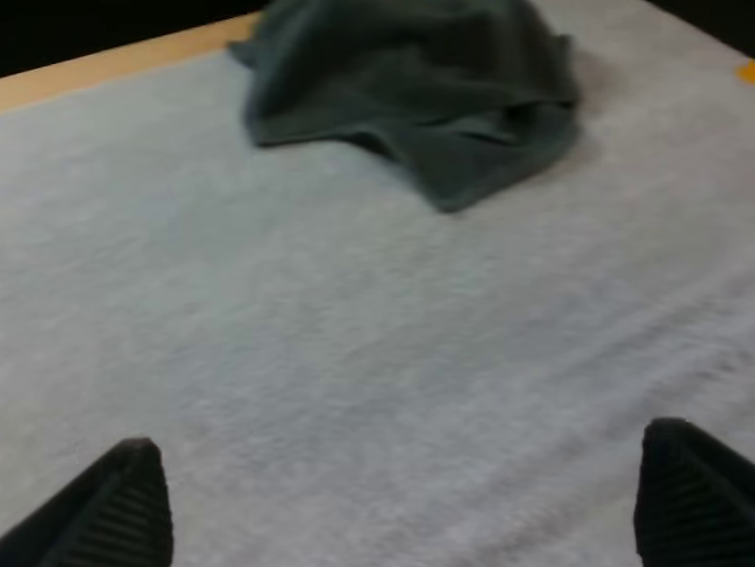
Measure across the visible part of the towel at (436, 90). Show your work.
Real size ≈ 27.9 cm
Edges: (244, 115), (573, 73)
Apparent size = sqrt((573 - 244)^2 + (115 - 73)^2) = 332 px
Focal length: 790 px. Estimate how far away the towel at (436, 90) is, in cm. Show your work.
Depth = focal length * real size / apparent size = 790 * 27.9 / 332 = 66.4 cm
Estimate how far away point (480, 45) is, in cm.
63.0
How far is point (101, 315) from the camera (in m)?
0.485
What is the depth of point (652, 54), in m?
0.728
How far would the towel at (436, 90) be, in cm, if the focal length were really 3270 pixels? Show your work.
Depth = focal length * real size / apparent size = 3270 * 27.9 / 332 = 274.8 cm
